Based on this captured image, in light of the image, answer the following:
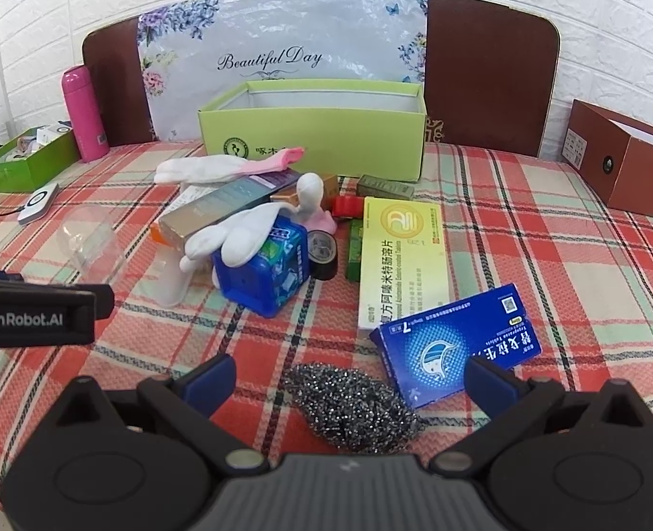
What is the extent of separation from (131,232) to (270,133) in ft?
0.660

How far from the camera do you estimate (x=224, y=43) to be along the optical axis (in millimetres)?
476

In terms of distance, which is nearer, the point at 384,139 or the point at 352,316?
the point at 352,316

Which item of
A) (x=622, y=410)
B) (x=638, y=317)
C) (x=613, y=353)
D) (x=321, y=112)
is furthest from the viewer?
(x=321, y=112)

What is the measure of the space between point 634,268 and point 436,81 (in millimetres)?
382

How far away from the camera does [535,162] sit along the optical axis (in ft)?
1.534

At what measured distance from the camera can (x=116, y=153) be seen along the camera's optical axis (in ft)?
1.887

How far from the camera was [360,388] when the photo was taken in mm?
181

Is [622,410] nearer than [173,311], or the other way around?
[622,410]

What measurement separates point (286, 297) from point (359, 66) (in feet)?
1.288

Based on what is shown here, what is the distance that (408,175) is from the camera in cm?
40.8

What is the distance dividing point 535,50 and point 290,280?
500 millimetres

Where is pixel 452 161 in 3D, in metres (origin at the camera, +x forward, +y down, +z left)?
(0.459, -0.145, -0.173)

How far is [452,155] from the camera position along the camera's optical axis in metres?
0.471

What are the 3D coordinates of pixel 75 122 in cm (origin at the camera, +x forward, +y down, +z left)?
(52.5, -27.7, 49.4)

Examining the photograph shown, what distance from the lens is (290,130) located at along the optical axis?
399 mm

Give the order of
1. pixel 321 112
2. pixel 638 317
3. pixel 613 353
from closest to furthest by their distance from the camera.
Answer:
pixel 613 353 → pixel 638 317 → pixel 321 112

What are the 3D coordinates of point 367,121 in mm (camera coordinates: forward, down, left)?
(373, -161, -44)

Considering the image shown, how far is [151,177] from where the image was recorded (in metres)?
0.466

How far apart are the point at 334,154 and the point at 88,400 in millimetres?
383

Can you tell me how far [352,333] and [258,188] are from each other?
0.158 meters

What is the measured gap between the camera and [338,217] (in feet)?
1.123
